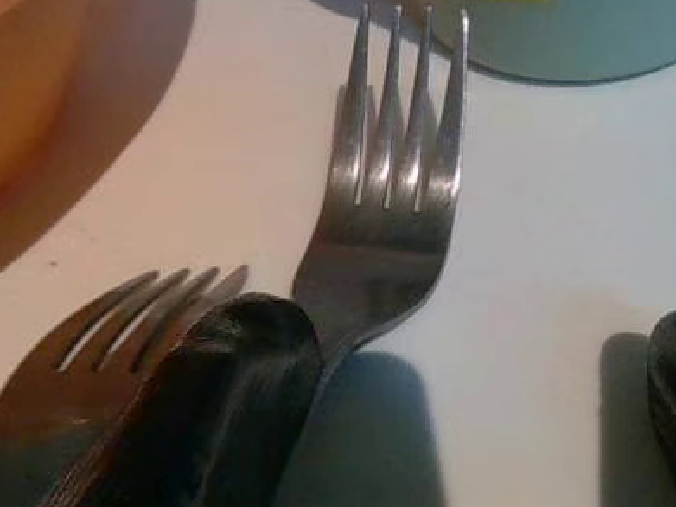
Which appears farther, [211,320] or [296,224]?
[296,224]

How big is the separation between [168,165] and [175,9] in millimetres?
59

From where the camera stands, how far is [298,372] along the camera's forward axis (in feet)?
0.317

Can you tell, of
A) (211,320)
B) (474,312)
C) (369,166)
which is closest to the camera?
(211,320)

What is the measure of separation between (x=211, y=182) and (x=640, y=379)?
0.090m

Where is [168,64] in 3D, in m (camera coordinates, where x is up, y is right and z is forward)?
(0.045, -0.040, 0.176)

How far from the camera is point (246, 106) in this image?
0.160 metres

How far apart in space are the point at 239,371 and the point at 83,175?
0.097m

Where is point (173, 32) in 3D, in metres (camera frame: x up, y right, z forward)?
(0.055, -0.041, 0.184)

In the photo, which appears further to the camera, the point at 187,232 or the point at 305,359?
the point at 187,232

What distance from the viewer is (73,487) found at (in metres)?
0.066

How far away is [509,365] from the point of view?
10.7 cm

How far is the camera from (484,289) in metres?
0.116

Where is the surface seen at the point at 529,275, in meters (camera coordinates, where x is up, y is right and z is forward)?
(-0.004, 0.032, 0.116)

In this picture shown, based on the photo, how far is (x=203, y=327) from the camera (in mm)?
88

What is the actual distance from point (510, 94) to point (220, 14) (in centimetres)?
8.2

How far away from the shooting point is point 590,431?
3.90 inches

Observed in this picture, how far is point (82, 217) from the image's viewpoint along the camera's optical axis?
0.149 metres

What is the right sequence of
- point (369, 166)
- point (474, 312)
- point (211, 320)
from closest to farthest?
point (211, 320)
point (474, 312)
point (369, 166)

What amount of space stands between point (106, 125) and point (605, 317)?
0.118 m

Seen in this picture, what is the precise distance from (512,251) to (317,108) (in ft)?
0.187

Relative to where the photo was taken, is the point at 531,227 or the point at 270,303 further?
the point at 531,227

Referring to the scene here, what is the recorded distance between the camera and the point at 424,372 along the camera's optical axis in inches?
4.32
